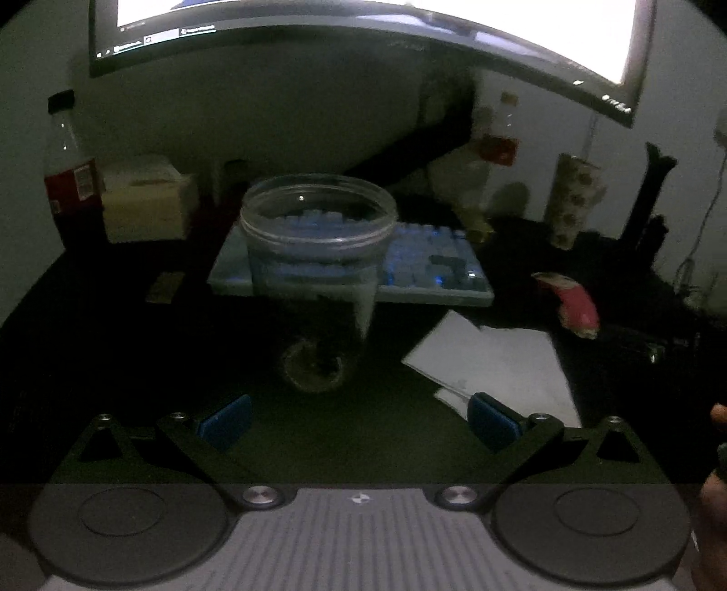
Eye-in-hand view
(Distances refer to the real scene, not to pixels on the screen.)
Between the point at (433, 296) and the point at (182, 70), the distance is 554 millimeters.
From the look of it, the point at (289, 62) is 438 millimeters from the camera.
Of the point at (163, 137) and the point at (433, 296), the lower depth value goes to the point at (433, 296).
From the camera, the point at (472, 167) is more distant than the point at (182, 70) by 174 millimeters.
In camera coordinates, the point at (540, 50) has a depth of 239 millimeters.
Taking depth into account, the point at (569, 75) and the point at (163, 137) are 642 millimeters apart.
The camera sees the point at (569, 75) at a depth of 256 millimeters.
